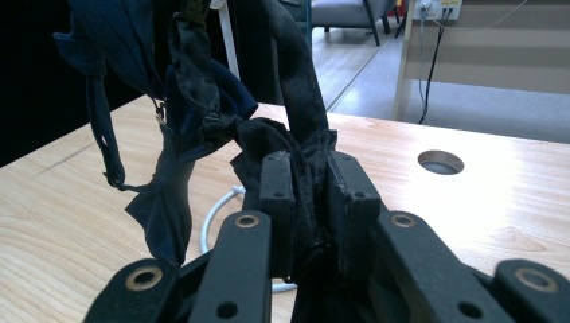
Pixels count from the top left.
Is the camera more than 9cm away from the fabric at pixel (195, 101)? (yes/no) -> Yes
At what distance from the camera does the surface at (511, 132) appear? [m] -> Its depth is about 1.492m.
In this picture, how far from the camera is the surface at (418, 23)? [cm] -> 119.9cm.
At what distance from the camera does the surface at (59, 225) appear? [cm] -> About 30.6cm from the camera.
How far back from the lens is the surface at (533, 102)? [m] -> I'd estimate 1.708m.
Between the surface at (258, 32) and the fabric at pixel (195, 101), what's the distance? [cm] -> That's roughly 135.3cm.
